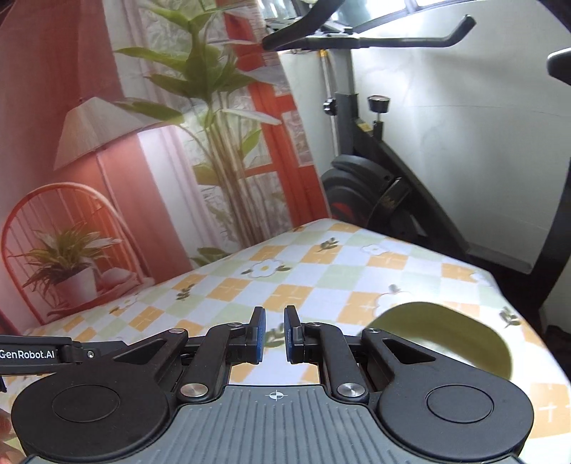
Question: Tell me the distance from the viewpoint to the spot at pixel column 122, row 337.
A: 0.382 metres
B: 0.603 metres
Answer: A: 0.382 metres

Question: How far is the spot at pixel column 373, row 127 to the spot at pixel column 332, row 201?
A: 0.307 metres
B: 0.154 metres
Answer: A: 0.307 metres

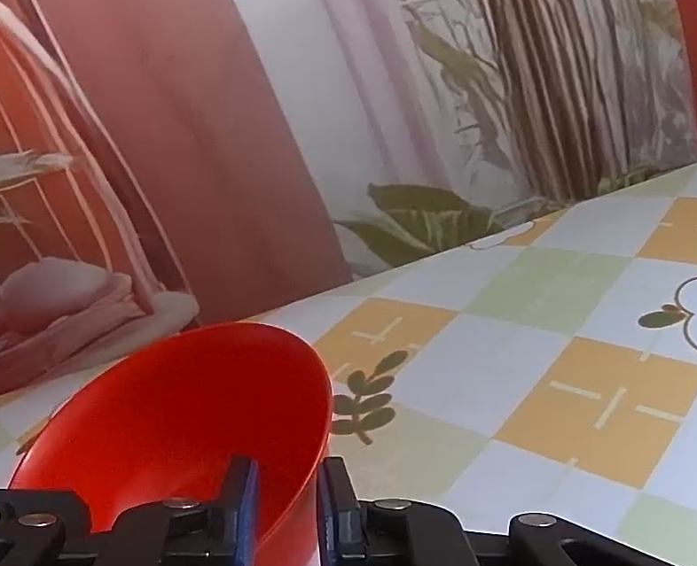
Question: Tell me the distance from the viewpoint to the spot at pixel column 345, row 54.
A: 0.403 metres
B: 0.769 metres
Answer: A: 0.403 metres

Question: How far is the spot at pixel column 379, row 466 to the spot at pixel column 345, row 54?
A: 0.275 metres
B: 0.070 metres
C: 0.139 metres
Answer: A: 0.275 metres

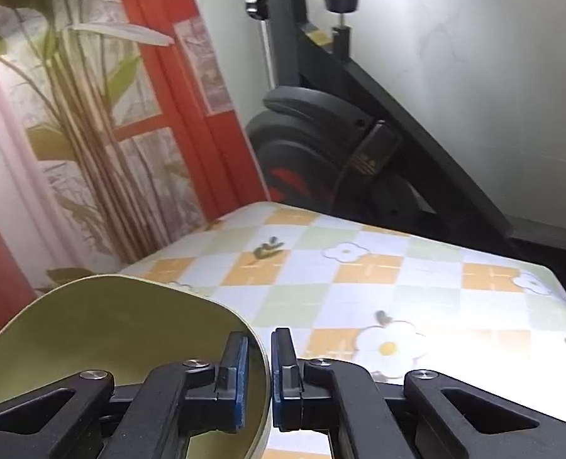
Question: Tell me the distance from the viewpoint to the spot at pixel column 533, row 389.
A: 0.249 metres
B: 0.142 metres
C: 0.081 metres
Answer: A: 0.249 metres

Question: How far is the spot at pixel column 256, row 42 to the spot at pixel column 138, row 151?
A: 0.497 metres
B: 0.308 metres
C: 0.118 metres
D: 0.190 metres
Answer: A: 0.497 metres

